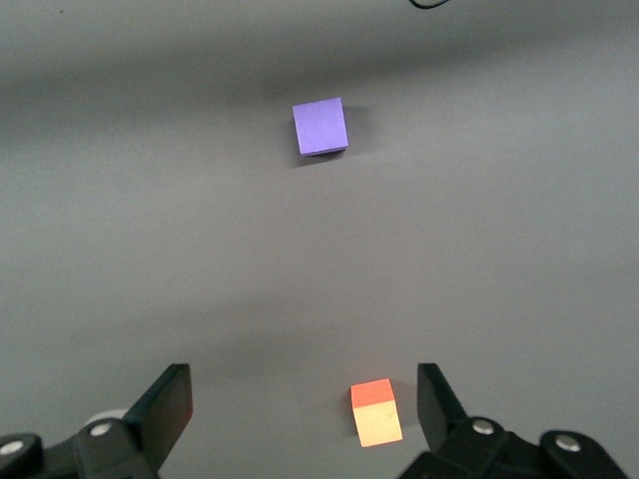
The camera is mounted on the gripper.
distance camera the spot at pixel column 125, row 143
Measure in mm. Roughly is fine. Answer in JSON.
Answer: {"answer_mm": 548}
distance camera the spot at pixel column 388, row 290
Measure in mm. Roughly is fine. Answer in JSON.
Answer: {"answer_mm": 573}
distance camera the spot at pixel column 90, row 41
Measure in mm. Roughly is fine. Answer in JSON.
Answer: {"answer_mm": 528}
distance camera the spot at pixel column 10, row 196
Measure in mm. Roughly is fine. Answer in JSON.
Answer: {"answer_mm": 564}
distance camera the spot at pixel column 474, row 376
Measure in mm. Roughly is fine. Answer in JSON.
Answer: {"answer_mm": 590}
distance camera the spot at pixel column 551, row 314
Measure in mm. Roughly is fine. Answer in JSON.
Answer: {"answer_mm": 572}
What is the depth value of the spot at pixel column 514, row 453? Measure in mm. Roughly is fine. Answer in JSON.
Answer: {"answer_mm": 99}
